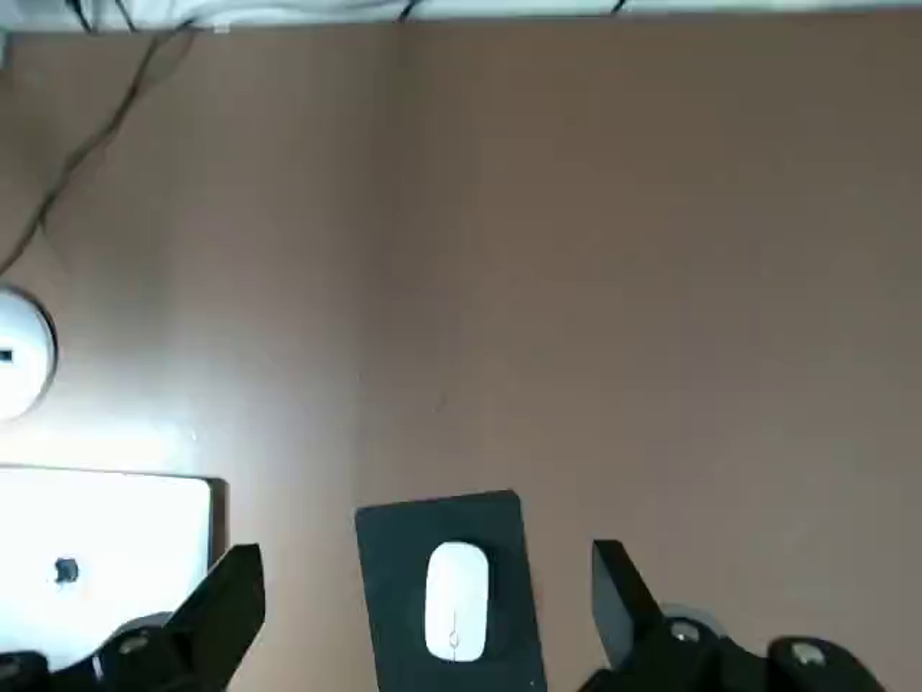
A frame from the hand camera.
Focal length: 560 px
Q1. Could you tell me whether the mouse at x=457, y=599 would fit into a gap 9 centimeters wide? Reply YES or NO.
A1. YES.

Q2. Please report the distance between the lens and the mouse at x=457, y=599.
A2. Along the camera's viewing axis, the mouse at x=457, y=599 is 51.6 centimeters out.

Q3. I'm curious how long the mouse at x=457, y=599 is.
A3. At full length, the mouse at x=457, y=599 measures close to 11.3 centimeters.

